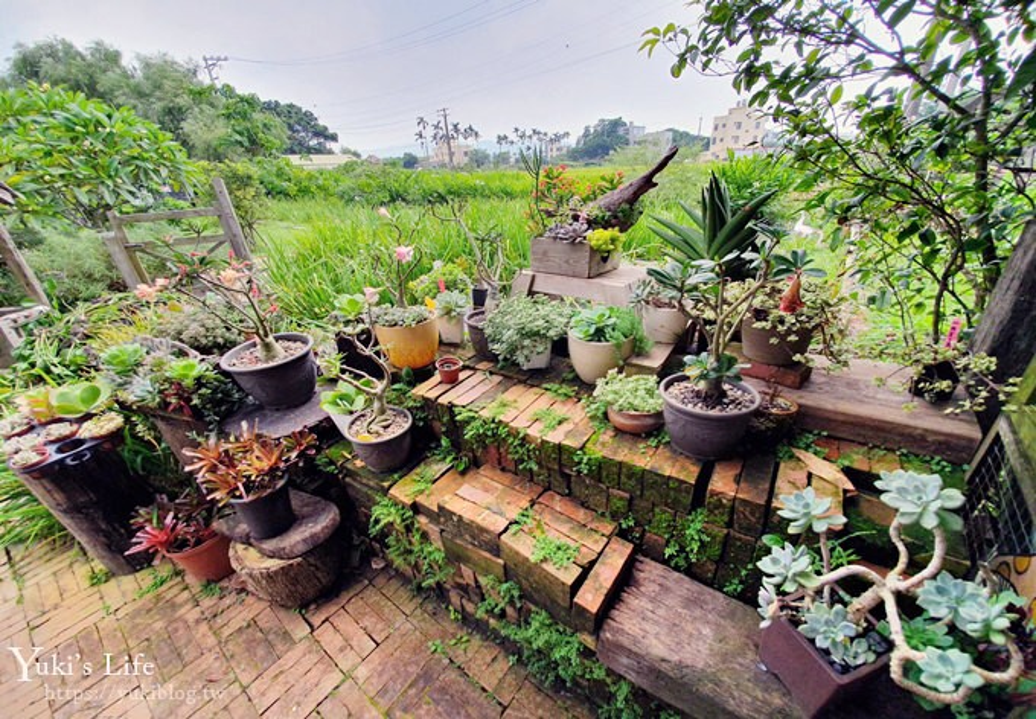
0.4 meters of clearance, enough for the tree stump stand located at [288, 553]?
Yes
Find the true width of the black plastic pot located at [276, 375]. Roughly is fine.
0.3 meters
